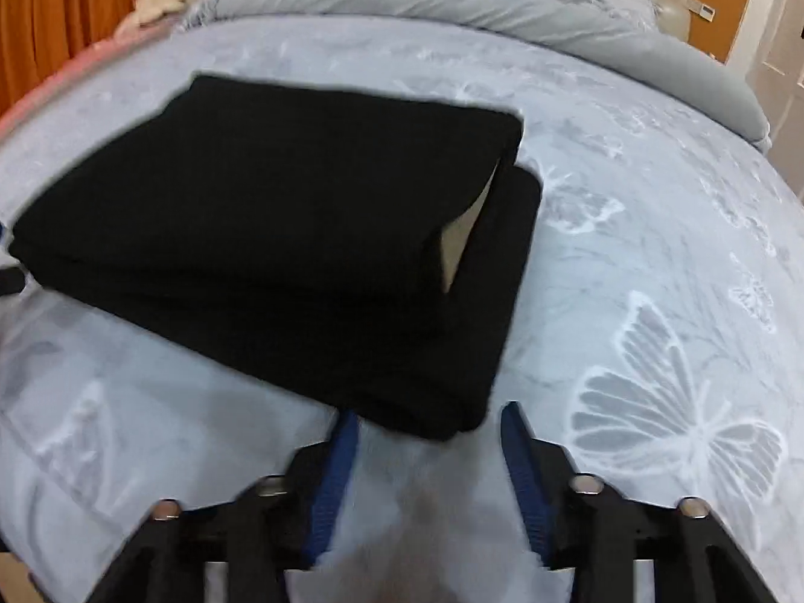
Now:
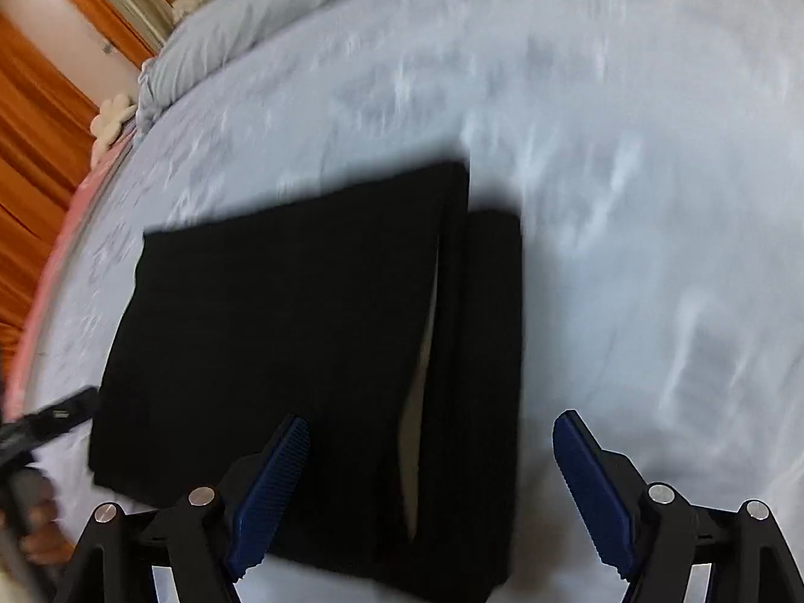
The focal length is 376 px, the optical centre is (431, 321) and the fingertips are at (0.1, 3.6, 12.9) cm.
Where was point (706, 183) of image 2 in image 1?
[665, 242]
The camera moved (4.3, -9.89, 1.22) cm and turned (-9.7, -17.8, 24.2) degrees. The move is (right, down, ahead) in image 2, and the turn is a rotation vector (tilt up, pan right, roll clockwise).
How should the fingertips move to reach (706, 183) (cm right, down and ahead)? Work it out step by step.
Match in image 1: (665, 242)
Lens distortion: too large to triangulate
Depth by eye ≈ 14.8 cm
Right of the camera ≈ 14.4 cm
Down from the camera ≈ -7.3 cm
Offset = (right, down, depth) - fingertips = (14.4, -7.3, 14.8) - (0.1, 3.6, 12.9) = (14.3, -10.9, 1.9) cm
Would the fingertips close on that exact spot? no
